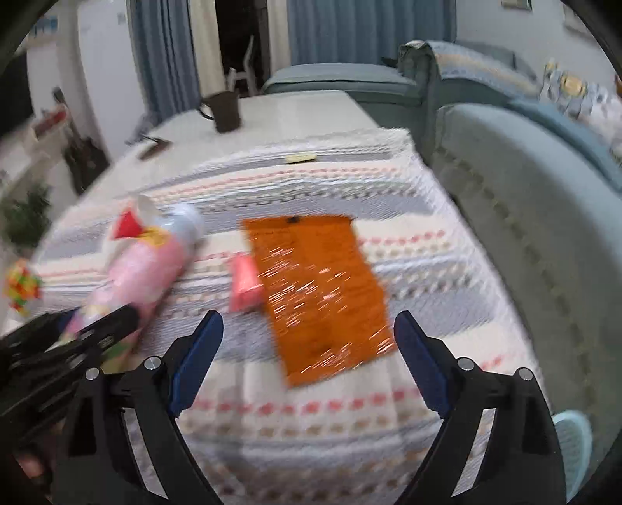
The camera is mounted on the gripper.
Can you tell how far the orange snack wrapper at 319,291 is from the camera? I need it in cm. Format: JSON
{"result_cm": 15.1}
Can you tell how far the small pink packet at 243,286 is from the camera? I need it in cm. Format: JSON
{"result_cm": 14.6}
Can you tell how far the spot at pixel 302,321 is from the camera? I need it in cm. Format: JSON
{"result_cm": 13.8}
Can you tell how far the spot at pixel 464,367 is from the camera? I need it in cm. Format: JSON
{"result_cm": 6.6}
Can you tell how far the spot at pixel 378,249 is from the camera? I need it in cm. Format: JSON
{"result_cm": 19.2}
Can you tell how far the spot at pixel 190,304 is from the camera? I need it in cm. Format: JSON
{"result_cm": 16.7}
